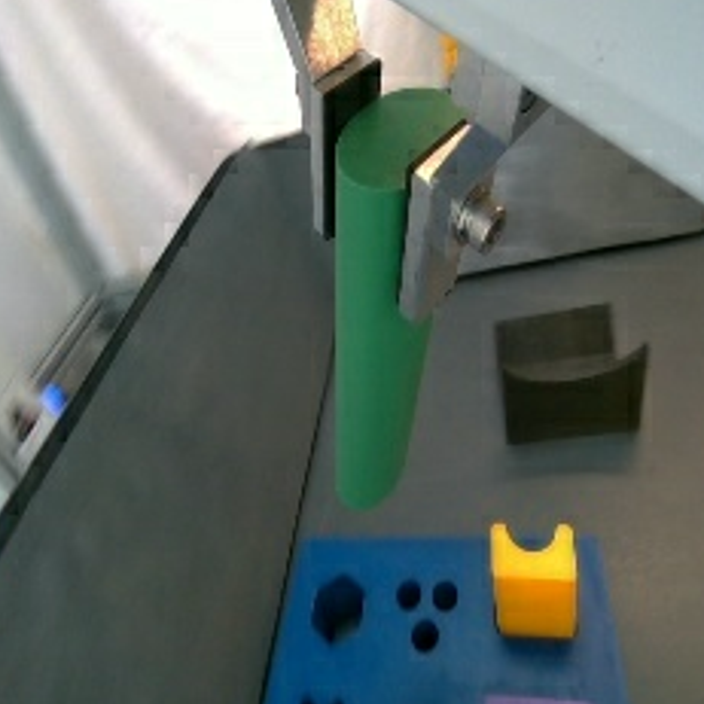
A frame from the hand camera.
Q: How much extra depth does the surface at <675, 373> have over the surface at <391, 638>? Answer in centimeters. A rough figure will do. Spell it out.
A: Thirteen centimetres
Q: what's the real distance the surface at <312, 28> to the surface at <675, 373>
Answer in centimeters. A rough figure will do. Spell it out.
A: Forty-nine centimetres
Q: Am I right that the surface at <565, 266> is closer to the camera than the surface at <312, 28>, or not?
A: No
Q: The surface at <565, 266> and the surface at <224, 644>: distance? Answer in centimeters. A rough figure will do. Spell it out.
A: Fifty-one centimetres
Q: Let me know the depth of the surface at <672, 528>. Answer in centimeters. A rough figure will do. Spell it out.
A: Thirty-eight centimetres
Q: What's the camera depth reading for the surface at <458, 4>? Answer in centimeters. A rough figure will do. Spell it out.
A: Eight centimetres
